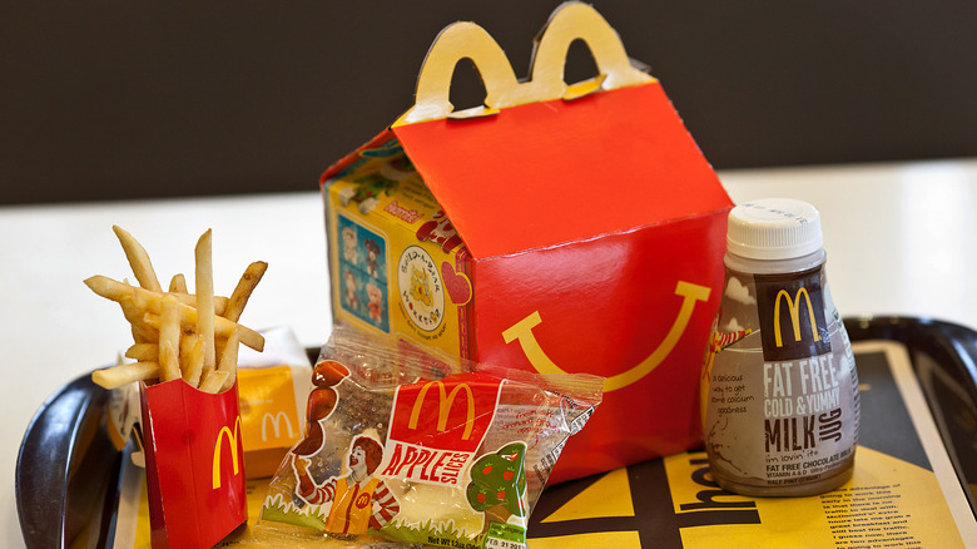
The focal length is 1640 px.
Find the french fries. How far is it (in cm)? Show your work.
Pixel: (178, 322)
Edges: (85, 283), (259, 350)
Size in the image = √((259 − 85)² + (350 − 283)²) = 186 px
Physical size ≈ 8.2 cm
Depth = focal length × physical size / size in the image = 1640 × 8.2 / 186 = 72.3 cm
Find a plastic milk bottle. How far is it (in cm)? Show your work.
Pixel: (779, 360)
Edges: (772, 199), (784, 495)
Size in the image = √((784 − 772)² + (495 − 199)²) = 296 px
Physical size ≈ 13.7 cm
Depth = focal length × physical size / size in the image = 1640 × 13.7 / 296 = 75.9 cm
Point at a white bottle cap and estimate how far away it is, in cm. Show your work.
Pixel: (774, 230)
Edges: (727, 231), (819, 227)
Size in the image = √((819 − 727)² + (231 − 227)²) = 92 px
Physical size ≈ 4.2 cm
Depth = focal length × physical size / size in the image = 1640 × 4.2 / 92 = 74.9 cm
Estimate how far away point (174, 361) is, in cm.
71.2
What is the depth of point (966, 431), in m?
0.826
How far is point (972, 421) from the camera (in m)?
0.830
